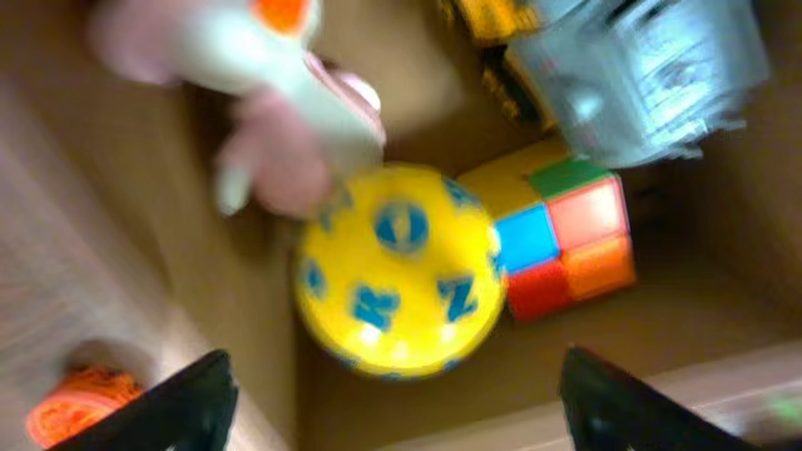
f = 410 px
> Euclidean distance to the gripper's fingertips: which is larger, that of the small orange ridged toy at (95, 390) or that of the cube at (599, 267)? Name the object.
the small orange ridged toy
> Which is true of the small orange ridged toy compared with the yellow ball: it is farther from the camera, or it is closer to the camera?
farther
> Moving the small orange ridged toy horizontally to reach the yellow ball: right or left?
right
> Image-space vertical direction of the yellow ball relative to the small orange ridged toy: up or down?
up
